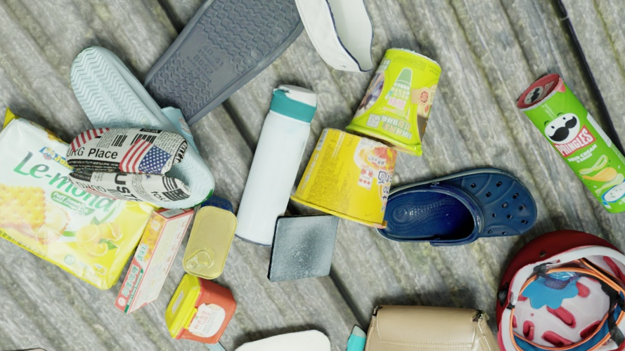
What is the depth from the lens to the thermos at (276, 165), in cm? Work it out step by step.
Edges: (298, 87), (252, 243)
Physical size across the line of sight ~ 22.9 cm
Size in the image = sqrt((298 - 252)**2 + (243 - 87)**2) = 163 px
Focal length ~ 650 px
Depth = focal length * physical size / size in the image = 650 * 22.9 / 163 = 91.3 cm
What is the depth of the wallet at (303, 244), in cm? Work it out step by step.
Edges: (271, 247), (334, 247)
Physical size across the line of sight ~ 9.1 cm
Size in the image = 334 - 271 = 63 px
Depth = focal length * physical size / size in the image = 650 * 9.1 / 63 = 93.9 cm
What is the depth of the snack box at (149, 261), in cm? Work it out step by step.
Edges: (175, 209), (129, 313)
Physical size across the line of sight ~ 15.9 cm
Size in the image = sqrt((175 - 129)**2 + (313 - 209)**2) = 114 px
Depth = focal length * physical size / size in the image = 650 * 15.9 / 114 = 90.7 cm
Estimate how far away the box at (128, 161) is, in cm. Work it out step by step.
Edges: (66, 153), (185, 153)
Physical size across the line of sight ~ 14.6 cm
Size in the image = 185 - 66 = 119 px
Depth = focal length * physical size / size in the image = 650 * 14.6 / 119 = 79.7 cm
